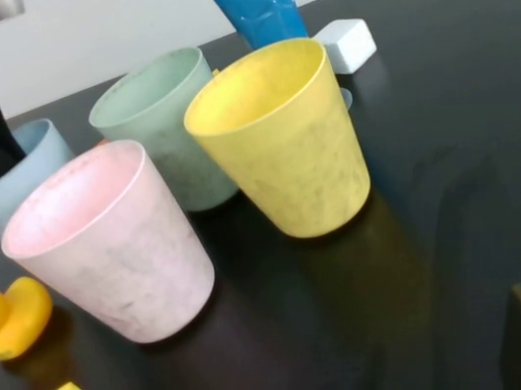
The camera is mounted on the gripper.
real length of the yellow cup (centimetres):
10.7
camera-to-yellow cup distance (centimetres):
26.9
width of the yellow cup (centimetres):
6.8
